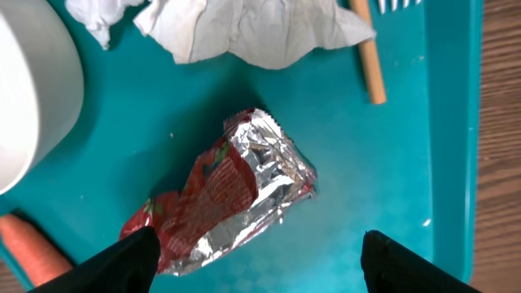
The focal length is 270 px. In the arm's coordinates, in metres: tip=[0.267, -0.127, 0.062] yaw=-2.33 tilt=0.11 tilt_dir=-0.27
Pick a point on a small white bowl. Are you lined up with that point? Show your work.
Small white bowl: at (41, 65)
Where the gripper would land: (266, 164)
Error right in the picture ≈ -0.088 m
Error up in the picture ≈ 0.059 m
Picture right, in the arm's axes = (cos(yaw), sin(yaw)) = (cos(-2.33), sin(-2.33)) = (-0.688, -0.725)
Picture up, in the arm's axes = (-sin(yaw), cos(yaw)) = (0.725, -0.688)
Move = error right × picture right + error up × picture up = -0.088 × (-0.688, -0.725) + 0.059 × (0.725, -0.688) = (0.103, 0.023) m
Goal = tip + move = (0.267, -0.127) + (0.103, 0.023) = (0.370, -0.104) m
Distance to move = √(0.103² + 0.023²) = 0.106 m
Lined up (within 0.02 m)? 0.106 ≥ 0.02, so no
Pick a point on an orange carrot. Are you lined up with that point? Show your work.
Orange carrot: at (42, 261)
Where the gripper would land: (266, 164)
Error right in the picture ≈ -0.151 m
Error up in the picture ≈ -0.072 m
Picture right, in the arm's axes = (cos(yaw), sin(yaw)) = (cos(-2.33), sin(-2.33)) = (-0.688, -0.725)
Picture up, in the arm's axes = (-sin(yaw), cos(yaw)) = (0.725, -0.688)
Move = error right × picture right + error up × picture up = -0.151 × (-0.688, -0.725) + (-0.072) × (0.725, -0.688) = (0.052, 0.159) m
Goal = tip + move = (0.267, -0.127) + (0.052, 0.159) = (0.319, 0.032) m
Distance to move = √(0.052² + 0.159²) = 0.167 m
Lined up (within 0.02 m)? 0.167 ≥ 0.02, so no
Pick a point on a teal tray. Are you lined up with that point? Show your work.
Teal tray: at (391, 151)
Where the gripper would land: (266, 164)
Error right in the picture ≈ 0.072 m
Error up in the picture ≈ 0.010 m
Picture right, in the arm's axes = (cos(yaw), sin(yaw)) = (cos(-2.33), sin(-2.33)) = (-0.688, -0.725)
Picture up, in the arm's axes = (-sin(yaw), cos(yaw)) = (0.725, -0.688)
Move = error right × picture right + error up × picture up = 0.072 × (-0.688, -0.725) + 0.010 × (0.725, -0.688) = (-0.042, -0.059) m
Goal = tip + move = (0.267, -0.127) + (-0.042, -0.059) = (0.225, -0.186) m
Distance to move = √((-0.042)² + (-0.059)²) = 0.072 m
Lined up (within 0.02 m)? 0.072 ≥ 0.02, so no
